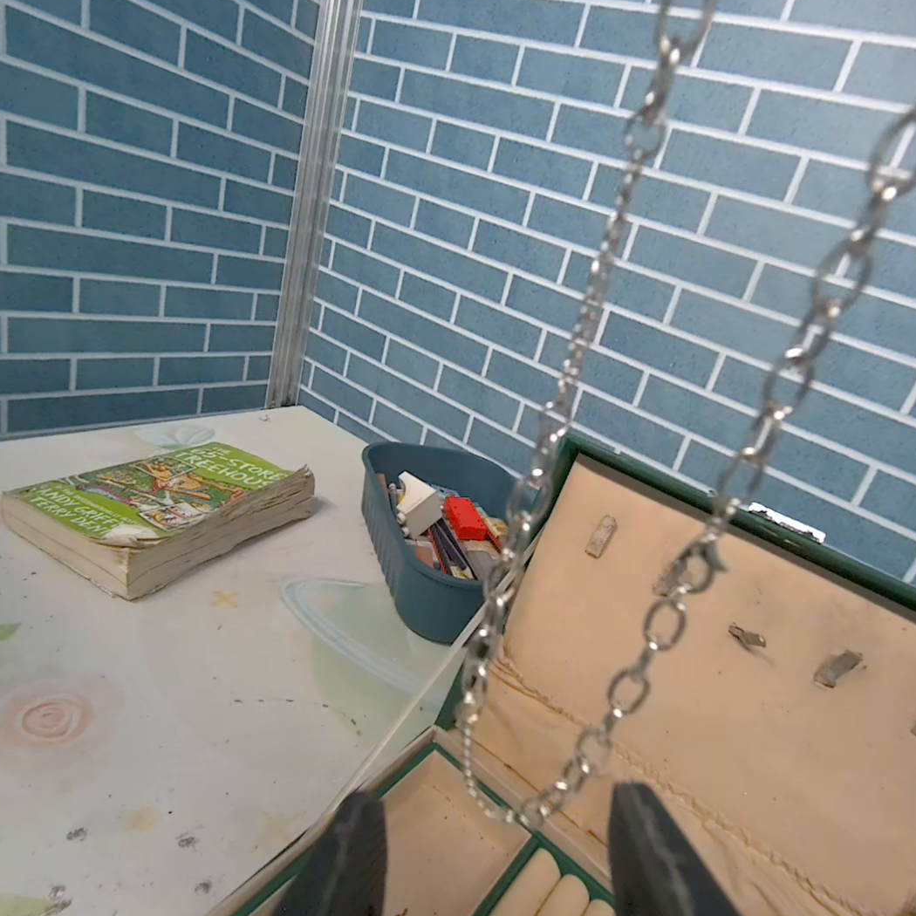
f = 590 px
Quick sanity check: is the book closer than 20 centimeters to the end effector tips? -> Nope.
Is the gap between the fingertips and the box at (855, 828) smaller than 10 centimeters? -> Nope.
